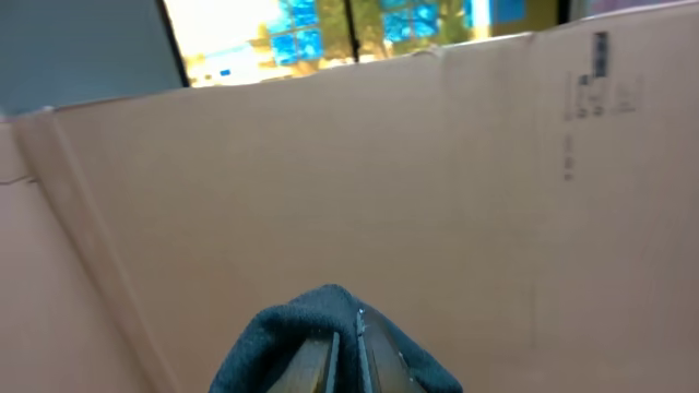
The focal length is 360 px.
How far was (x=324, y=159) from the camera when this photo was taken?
2.001 ft

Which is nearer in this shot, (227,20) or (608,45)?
(608,45)

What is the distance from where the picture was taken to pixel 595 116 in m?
0.559

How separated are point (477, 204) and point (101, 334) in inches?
33.34

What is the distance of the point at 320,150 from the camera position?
23.83 inches

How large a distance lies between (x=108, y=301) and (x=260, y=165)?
0.498 metres

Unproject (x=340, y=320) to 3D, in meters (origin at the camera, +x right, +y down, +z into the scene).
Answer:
(-0.003, 0.028, 0.081)

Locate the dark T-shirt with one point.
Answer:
(273, 338)

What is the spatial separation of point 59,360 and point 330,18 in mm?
2504

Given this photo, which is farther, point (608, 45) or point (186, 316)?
point (186, 316)

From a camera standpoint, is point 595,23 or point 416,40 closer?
point 595,23

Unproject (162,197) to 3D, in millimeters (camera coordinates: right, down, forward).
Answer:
(-354, -1, 661)

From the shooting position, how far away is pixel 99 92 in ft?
7.553

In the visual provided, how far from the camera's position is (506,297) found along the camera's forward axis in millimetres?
660

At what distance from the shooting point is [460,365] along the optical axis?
2.379 ft

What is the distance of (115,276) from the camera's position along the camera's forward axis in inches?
29.38

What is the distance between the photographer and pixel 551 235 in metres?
0.615

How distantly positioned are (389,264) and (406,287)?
0.059 meters
